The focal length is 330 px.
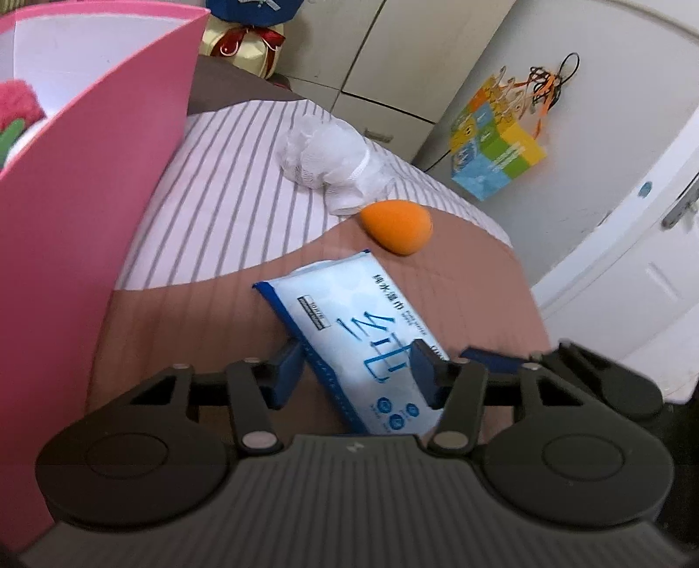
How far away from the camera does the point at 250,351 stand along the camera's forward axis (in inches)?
6.04

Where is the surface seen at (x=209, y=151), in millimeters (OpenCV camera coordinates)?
(-110, -90, 222)

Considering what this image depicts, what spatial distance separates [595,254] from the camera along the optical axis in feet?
1.659

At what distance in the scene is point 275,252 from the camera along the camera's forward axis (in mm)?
198

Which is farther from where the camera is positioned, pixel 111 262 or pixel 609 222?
pixel 609 222

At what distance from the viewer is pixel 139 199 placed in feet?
0.502

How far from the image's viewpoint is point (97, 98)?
0.068 meters

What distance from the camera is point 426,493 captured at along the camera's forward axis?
0.145ft

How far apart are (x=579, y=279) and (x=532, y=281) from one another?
0.118m

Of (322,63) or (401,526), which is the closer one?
(401,526)

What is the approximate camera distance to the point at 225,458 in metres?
0.051

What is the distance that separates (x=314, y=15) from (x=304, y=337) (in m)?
0.824

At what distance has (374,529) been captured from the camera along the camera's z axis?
0.122 feet

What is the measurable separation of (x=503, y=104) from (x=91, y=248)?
28.35 inches

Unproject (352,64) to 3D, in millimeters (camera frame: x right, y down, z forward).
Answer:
(0, -562, 768)

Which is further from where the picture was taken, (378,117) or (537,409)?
(378,117)

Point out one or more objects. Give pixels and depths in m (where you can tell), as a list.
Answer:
- colourful bag (494,144): 0.570 m
- orange sponge egg (396,226): 0.223 m
- pink box (88,210): 0.087 m
- white mesh bath puff (328,160)
- white door (634,262)

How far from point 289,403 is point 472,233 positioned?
0.847 ft
